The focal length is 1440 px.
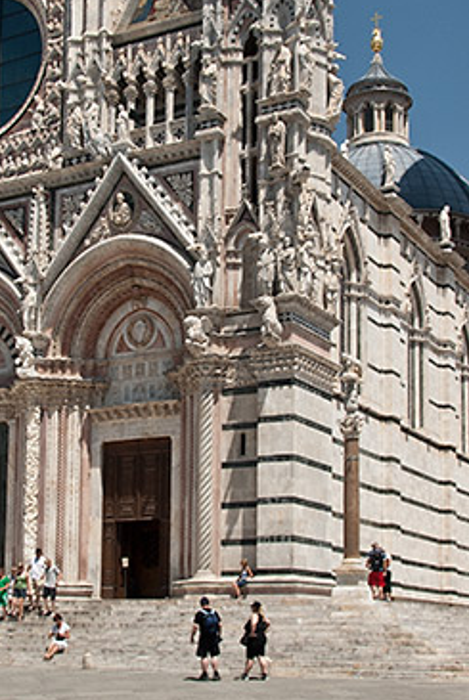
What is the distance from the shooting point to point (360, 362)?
33.2m

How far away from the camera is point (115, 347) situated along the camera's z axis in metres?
30.9

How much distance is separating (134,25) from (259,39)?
3797 millimetres

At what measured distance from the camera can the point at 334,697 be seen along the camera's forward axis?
18719 millimetres

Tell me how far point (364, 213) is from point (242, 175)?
5.74m

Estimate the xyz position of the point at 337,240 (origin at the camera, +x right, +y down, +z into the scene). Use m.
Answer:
(2.16, -2.30, 30.22)

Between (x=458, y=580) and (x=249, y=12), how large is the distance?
683 inches

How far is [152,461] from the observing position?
3021 cm

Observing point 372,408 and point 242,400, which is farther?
point 372,408

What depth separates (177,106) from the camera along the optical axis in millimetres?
30841

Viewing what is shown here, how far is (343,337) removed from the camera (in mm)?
33150

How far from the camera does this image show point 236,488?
28.1m

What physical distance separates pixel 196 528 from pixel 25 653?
4.85m

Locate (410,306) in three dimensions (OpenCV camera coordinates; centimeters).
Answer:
(450, -111, 3721)

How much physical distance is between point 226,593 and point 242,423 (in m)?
3.25

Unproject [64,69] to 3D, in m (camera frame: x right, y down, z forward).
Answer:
(-3.86, -6.37, 32.37)

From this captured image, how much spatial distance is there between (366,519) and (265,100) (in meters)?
9.89

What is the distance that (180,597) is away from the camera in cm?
2803

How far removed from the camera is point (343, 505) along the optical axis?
101 ft

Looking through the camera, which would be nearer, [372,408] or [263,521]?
[263,521]
